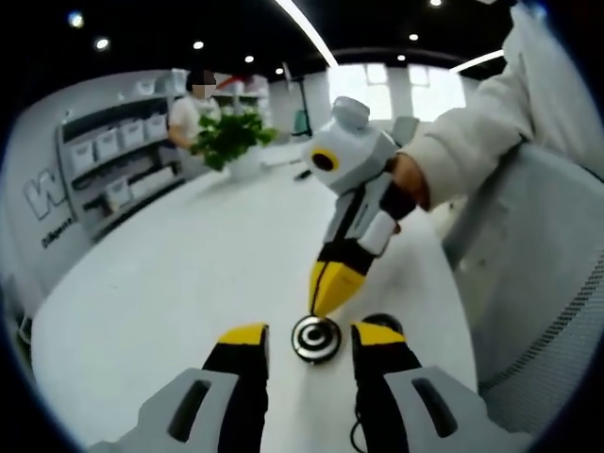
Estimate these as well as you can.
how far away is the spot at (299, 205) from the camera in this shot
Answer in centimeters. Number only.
45.0
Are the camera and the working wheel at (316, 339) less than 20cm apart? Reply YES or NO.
YES.
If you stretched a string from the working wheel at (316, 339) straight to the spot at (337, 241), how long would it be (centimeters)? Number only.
9.1
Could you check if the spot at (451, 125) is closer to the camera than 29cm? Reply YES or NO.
YES.
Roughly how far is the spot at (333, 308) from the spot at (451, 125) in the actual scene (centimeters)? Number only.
23.6
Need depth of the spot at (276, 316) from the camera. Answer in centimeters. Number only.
20.4
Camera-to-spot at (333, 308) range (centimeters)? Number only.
15.3
